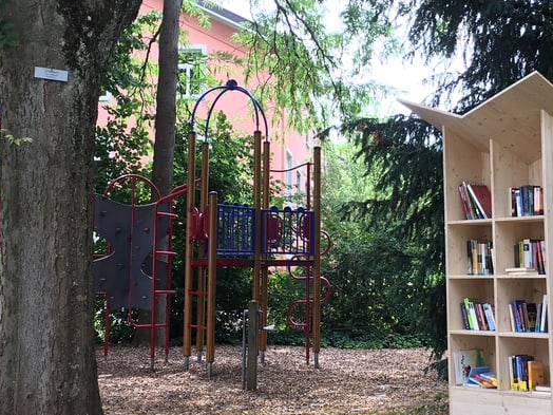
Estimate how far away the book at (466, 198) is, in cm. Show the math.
Edges: (461, 183), (470, 219)
Actual size ≈ 29.4 cm
Apparent size = √((470 - 461)² + (219 - 183)²) = 37 px
Focal length ≈ 760 px
Distance = focal length · actual size / apparent size = 760 · 29.4 / 37 = 603.9 cm
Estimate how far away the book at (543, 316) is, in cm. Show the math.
Edges: (543, 295), (542, 333)
Actual size ≈ 26.3 cm
Apparent size = √((543 - 542)² + (333 - 295)²) = 38 px
Distance = focal length · actual size / apparent size = 760 · 26.3 / 38 = 526.0 cm
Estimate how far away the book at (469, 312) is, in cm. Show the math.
Edges: (468, 298), (471, 330)
Actual size ≈ 24.5 cm
Apparent size = √((471 - 468)² + (330 - 298)²) = 32 px
Distance = focal length · actual size / apparent size = 760 · 24.5 / 32 = 581.9 cm
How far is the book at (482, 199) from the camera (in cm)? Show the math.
Edges: (478, 184), (490, 217)
Actual size ≈ 27.8 cm
Apparent size = √((490 - 478)² + (217 - 184)²) = 35 px
Distance = focal length · actual size / apparent size = 760 · 27.8 / 35 = 603.7 cm
